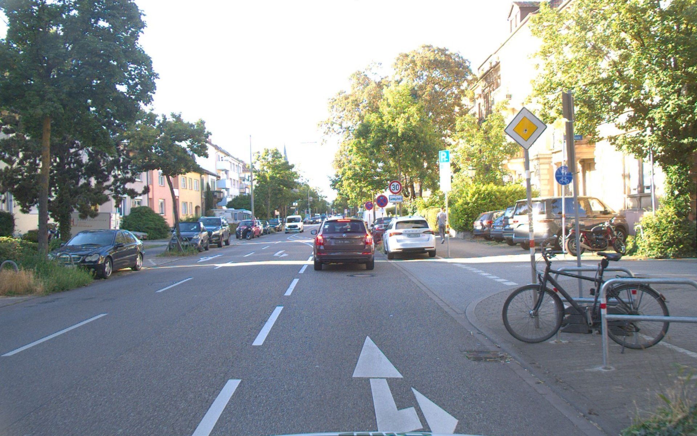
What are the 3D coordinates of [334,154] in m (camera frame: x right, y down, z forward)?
(-1.69, -4.81, 49.61)

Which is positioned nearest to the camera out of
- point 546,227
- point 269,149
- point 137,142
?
point 546,227

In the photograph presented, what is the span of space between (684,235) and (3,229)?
27788 millimetres

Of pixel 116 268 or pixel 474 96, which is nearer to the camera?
pixel 116 268

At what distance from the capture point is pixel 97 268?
56.0 ft

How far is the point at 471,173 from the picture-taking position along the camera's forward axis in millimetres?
32903

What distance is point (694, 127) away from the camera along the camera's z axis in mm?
18356

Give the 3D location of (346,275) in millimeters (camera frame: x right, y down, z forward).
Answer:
(-204, 1485, 14831)

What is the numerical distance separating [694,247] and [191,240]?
75.0 ft

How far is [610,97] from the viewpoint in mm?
18663

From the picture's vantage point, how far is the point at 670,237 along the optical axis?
1806cm

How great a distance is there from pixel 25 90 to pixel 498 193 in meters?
23.7

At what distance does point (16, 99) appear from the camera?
51.3 ft

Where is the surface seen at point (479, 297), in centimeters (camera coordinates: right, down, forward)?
(232, 147, 1086)

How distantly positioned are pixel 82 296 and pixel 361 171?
28995 millimetres

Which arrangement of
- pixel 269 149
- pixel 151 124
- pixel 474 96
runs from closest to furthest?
pixel 151 124
pixel 474 96
pixel 269 149

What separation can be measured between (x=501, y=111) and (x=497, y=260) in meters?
25.5

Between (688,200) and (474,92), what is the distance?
42.4 metres

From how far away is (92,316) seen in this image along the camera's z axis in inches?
393

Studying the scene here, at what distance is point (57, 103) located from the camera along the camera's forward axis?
14381 mm

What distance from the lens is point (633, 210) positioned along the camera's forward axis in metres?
23.9

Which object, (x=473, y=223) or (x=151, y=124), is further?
(x=473, y=223)

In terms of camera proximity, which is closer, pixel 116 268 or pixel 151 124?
pixel 116 268
